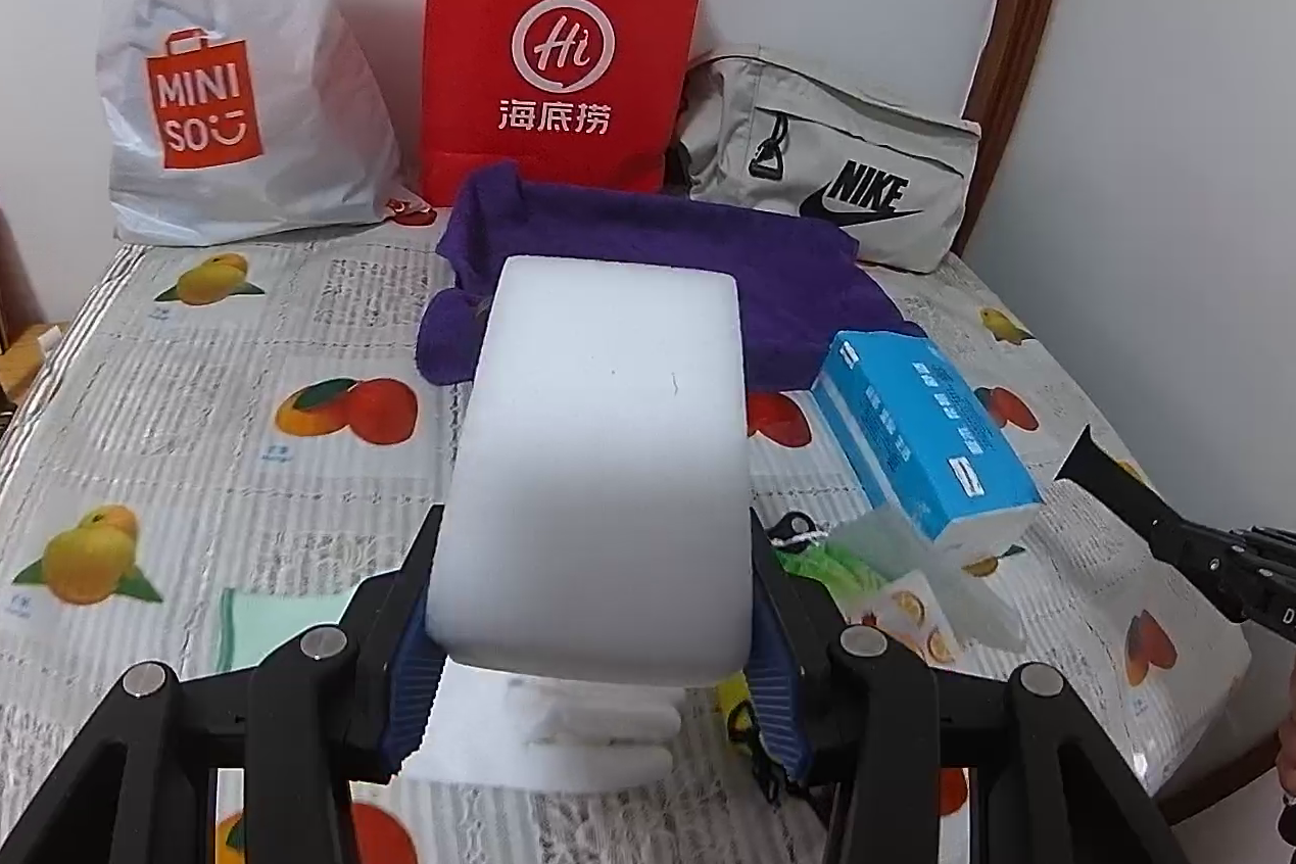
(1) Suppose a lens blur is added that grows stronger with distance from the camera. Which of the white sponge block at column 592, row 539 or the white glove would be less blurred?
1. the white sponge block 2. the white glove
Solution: 1. the white sponge block
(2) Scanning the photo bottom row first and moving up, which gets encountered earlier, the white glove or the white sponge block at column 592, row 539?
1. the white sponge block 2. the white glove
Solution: 2. the white glove
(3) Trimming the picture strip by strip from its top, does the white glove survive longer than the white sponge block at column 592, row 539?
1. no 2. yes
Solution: 2. yes
